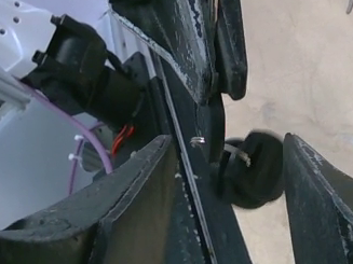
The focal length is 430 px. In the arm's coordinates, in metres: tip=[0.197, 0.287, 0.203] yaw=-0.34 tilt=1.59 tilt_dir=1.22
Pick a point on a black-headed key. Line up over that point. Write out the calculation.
Black-headed key: pixel (250, 170)
Spot straight below the gripper: (258, 165)
Gap right in the picture ≈ -0.004 m
Gap up in the picture ≈ 0.000 m
Picture right, in the arm's axes = (cos(yaw), sin(yaw)) = (cos(-0.34), sin(-0.34)) = (0.943, -0.333)
Picture up, in the arm's axes = (-sin(yaw), cos(yaw)) = (0.333, 0.943)
Move = gap right · picture right + gap up · picture up = -0.004 · (0.943, -0.333) + 0.000 · (0.333, 0.943) = (-0.004, 0.001) m
Goal = tip + move = (0.197, 0.287) + (-0.004, 0.001) = (0.193, 0.288) m
Distance to move = √((-0.004)² + 0.001²) = 0.004 m
Lined up already (within 0.02 m)? 0.004 < 0.02, so yes
